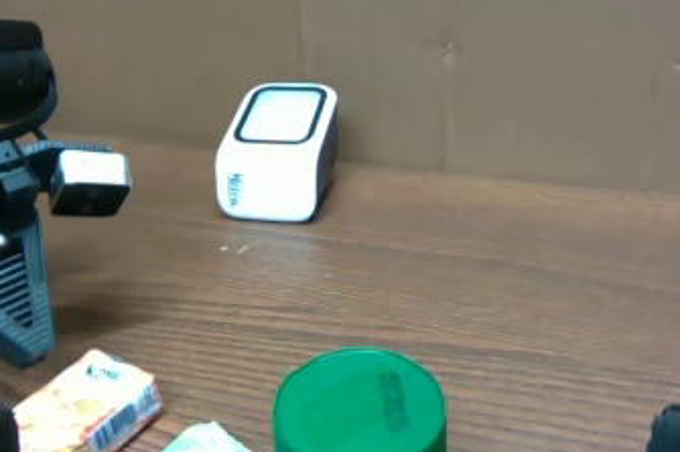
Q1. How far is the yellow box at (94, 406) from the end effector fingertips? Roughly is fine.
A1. 28 cm

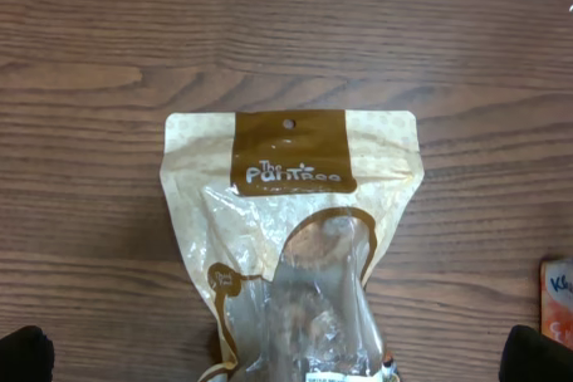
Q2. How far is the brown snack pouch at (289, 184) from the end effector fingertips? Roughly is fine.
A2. 14 cm

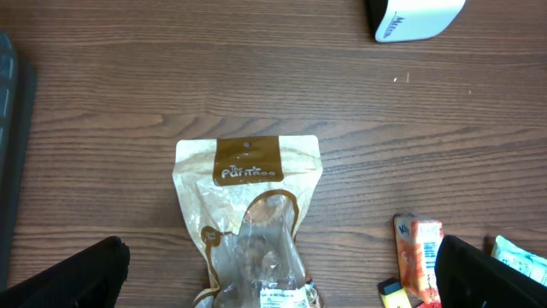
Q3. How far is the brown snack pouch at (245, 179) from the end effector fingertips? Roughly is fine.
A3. 18 cm

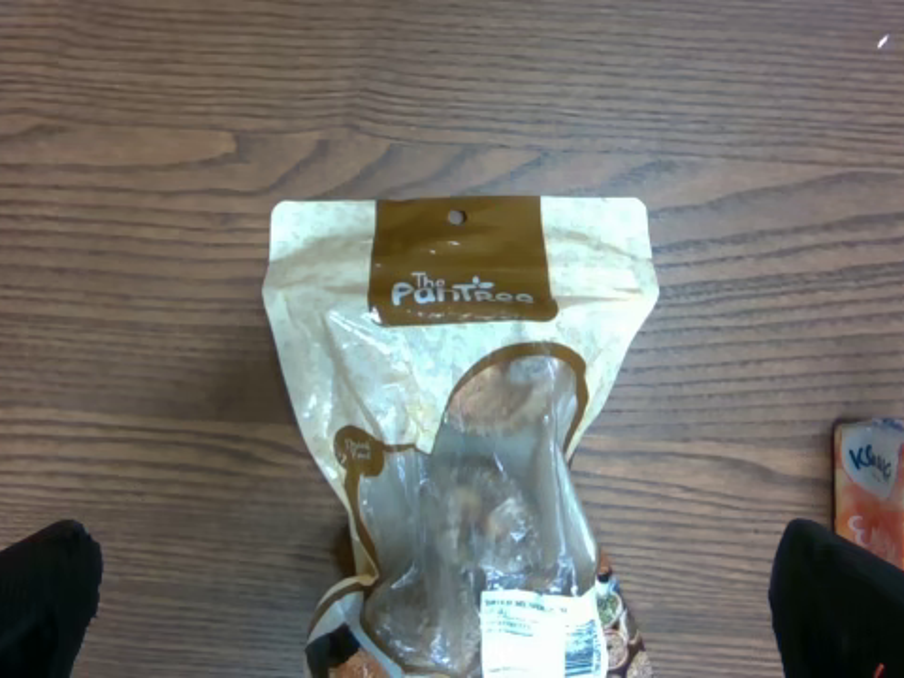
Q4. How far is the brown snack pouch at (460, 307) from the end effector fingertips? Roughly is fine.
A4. 14 cm

